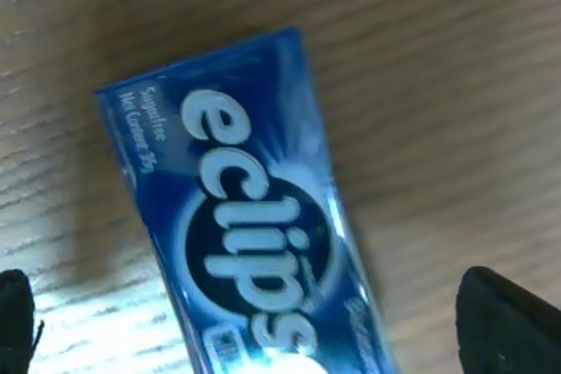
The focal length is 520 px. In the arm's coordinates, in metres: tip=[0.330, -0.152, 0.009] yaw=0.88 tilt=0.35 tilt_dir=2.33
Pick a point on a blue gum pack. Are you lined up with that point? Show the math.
Blue gum pack: pixel (243, 233)
Spot straight below the gripper: (236, 309)
Error right in the image ≈ 0.001 m
Error up in the image ≈ 0.015 m
Image right, in the arm's axes = (cos(yaw), sin(yaw)) = (cos(0.88), sin(0.88)) = (0.637, 0.771)
Image up, in the arm's axes = (-sin(yaw), cos(yaw)) = (-0.771, 0.637)
Move = error right × image right + error up × image up = 0.001 × (0.637, 0.771) + 0.015 × (-0.771, 0.637) = (-0.011, 0.010) m
New position = tip + move = (0.330, -0.152) + (-0.011, 0.010) = (0.319, -0.142) m
Distance to move = √((-0.011)² + 0.010²) = 0.015 m
Lined up (within 0.02 m)? 0.015 < 0.02, so yes
